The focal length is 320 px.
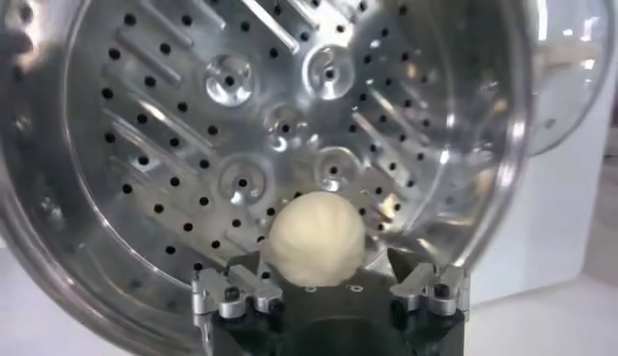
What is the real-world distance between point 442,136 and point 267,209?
0.504ft

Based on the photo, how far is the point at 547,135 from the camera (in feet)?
1.608

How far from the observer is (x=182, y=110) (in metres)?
0.217

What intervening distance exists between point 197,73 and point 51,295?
151 mm

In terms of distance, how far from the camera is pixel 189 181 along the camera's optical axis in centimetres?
22.9

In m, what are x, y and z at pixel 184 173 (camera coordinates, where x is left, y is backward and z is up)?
(0.090, -0.226, 0.007)

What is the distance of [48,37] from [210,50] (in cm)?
8.6

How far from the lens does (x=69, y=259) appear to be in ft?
0.559

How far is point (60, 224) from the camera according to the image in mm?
179

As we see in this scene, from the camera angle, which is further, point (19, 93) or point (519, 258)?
point (519, 258)

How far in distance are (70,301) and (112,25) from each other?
0.159 m

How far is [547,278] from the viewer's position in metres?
0.569

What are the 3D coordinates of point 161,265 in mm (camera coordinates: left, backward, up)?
(110, -232, -60)

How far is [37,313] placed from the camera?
14.10 inches

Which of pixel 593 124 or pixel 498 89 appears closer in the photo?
pixel 498 89

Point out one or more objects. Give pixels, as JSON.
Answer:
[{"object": "bun", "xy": [316, 237]}]

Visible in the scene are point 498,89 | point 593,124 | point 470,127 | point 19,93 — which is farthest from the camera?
point 593,124

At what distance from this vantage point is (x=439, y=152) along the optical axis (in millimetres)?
262
